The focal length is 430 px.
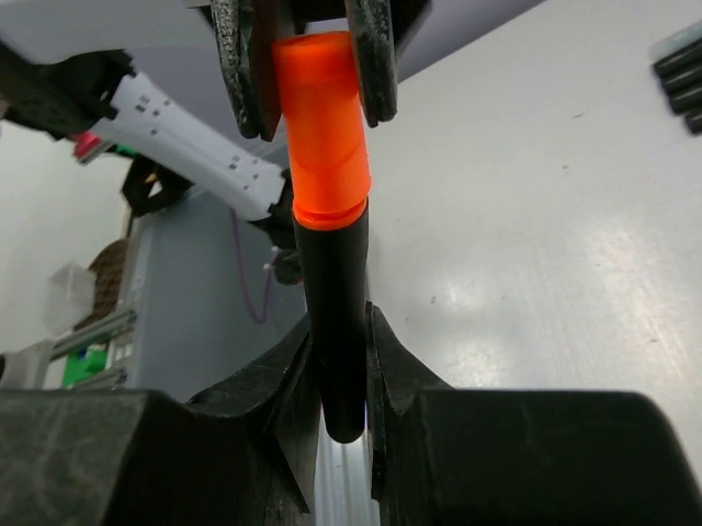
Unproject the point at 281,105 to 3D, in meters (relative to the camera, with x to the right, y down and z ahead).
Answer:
(-0.014, -0.028, 0.077)

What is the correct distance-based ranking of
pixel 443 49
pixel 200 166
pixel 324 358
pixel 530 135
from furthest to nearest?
pixel 443 49
pixel 530 135
pixel 200 166
pixel 324 358

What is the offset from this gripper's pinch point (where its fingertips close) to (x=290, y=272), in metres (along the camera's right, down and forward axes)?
(-0.100, -0.001, 0.505)

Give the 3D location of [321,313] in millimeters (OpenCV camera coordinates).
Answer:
(-9, 13, 108)

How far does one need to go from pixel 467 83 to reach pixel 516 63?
0.230ft

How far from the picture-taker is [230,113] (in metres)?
0.782

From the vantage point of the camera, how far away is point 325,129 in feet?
0.256

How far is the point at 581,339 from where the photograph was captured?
1.373ft

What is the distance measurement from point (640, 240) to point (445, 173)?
0.819 ft

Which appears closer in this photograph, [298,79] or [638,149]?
[298,79]

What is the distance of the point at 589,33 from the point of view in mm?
552

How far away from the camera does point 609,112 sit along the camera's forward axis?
49.6cm

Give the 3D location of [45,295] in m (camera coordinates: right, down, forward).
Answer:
(-0.914, 0.102, 1.242)

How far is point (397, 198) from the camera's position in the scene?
617mm

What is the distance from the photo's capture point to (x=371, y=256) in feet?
1.969

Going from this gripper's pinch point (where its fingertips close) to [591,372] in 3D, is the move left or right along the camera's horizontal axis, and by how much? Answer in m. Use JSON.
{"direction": "right", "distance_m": 0.224}

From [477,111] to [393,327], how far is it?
0.323m

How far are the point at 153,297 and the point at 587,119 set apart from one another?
0.798m

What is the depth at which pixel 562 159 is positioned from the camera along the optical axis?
50.5 centimetres

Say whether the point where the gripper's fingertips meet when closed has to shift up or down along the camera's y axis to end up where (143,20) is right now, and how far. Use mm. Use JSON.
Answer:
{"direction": "up", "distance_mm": 166}

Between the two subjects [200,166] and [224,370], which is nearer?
[200,166]

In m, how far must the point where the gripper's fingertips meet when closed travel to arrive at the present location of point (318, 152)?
0.078

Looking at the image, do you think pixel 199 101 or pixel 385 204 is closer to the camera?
pixel 385 204

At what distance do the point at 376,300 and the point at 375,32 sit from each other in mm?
513

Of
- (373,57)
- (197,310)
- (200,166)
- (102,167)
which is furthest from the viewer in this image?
(102,167)

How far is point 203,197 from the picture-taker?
89.5cm
